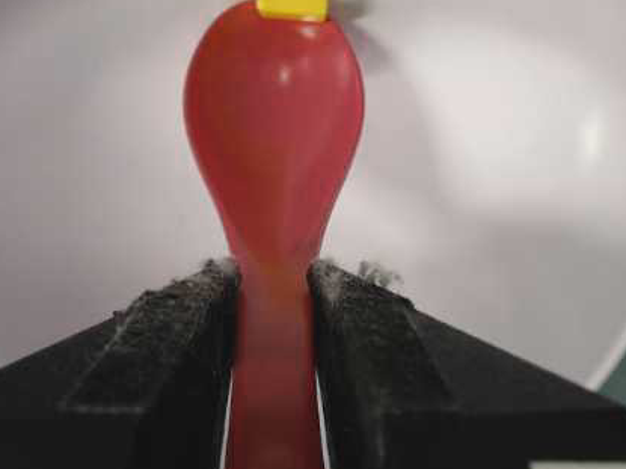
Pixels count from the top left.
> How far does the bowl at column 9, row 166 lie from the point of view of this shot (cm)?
approximately 21.2 cm
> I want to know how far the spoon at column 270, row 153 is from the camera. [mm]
approximately 181 mm
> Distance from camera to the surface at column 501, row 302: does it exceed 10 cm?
yep
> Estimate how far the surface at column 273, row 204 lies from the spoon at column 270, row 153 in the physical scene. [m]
approximately 0.011 m
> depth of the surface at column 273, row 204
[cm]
approximately 17.6 cm
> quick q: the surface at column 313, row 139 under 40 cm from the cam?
yep
